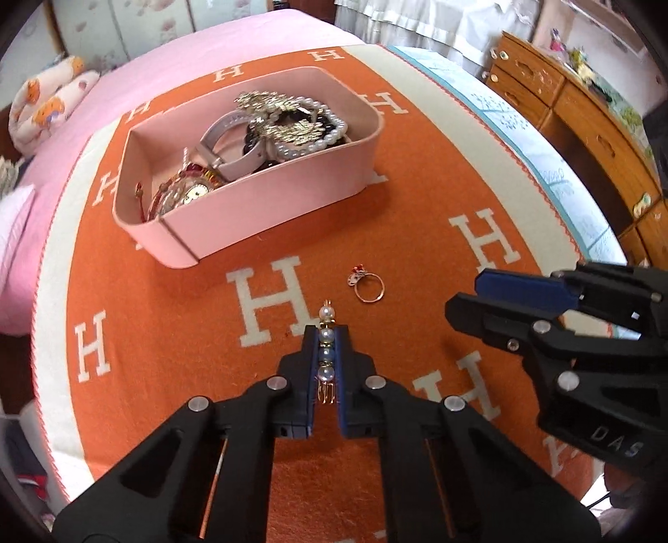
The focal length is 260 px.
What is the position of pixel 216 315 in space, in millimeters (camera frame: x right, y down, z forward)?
(-66, 30, 140)

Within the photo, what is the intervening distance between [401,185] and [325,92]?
0.111 meters

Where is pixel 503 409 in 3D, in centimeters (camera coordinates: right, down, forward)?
(10.8, 8.9, 11.2)

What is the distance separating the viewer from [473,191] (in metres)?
0.182

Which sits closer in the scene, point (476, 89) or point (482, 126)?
point (482, 126)

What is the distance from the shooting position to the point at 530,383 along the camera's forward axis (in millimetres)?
117

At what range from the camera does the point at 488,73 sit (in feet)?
2.451

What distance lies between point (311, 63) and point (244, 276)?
0.330 metres

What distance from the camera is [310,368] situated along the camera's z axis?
9.0 cm

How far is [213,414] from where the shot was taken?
66 mm

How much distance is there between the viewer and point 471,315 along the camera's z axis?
114 mm

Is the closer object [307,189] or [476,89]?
[307,189]

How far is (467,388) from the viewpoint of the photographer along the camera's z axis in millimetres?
121

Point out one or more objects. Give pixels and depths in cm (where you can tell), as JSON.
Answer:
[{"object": "gold pearl pin", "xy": [325, 346], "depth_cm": 11.4}, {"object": "orange H-pattern blanket", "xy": [418, 175], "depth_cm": 18.8}, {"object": "red stone", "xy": [367, 284], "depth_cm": 14.9}, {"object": "wooden dresser", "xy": [585, 108]}, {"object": "pink box", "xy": [292, 196], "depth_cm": 14.8}]

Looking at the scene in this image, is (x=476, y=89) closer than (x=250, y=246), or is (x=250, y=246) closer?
(x=250, y=246)

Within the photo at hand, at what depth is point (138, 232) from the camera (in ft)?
0.370

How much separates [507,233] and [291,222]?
0.541ft

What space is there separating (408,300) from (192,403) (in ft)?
0.401
